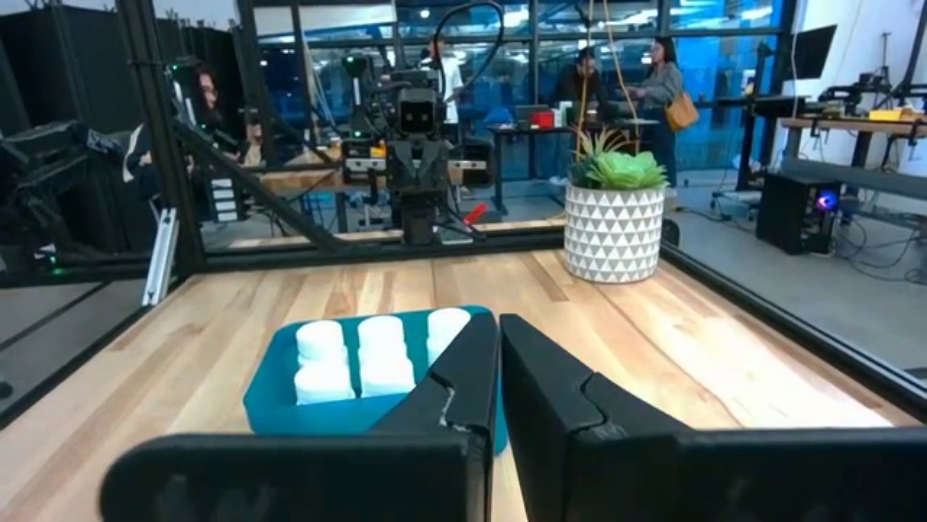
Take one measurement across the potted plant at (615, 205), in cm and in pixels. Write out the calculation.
Real size ≈ 12.3 cm
Edges: (567, 201), (662, 210)
Apparent size = √((662 − 567)² + (210 − 201)²) = 95 px
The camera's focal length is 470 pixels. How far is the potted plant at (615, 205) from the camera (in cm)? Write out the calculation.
Distance from the camera = focal length × real size / apparent size = 470 × 12.3 / 95 = 60.9 cm
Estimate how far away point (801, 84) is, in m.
3.764
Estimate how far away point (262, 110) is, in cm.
176.7
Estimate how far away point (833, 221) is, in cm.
311.9
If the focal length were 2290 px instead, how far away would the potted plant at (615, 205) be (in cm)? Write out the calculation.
Distance from the camera = focal length × real size / apparent size = 2290 × 12.3 / 95 = 296.5 cm
